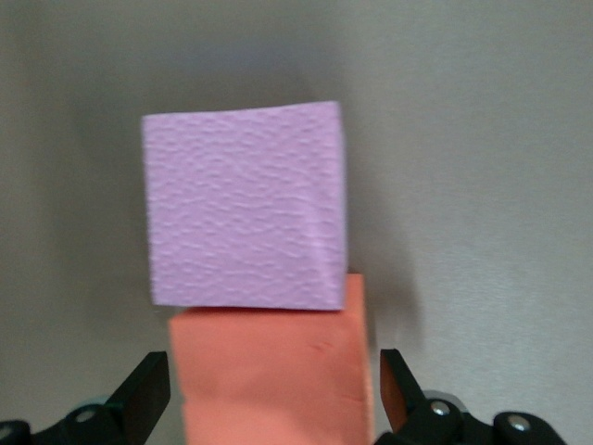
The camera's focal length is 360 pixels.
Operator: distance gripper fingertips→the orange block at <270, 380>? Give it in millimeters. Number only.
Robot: 50
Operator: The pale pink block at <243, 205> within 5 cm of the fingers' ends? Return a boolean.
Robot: False
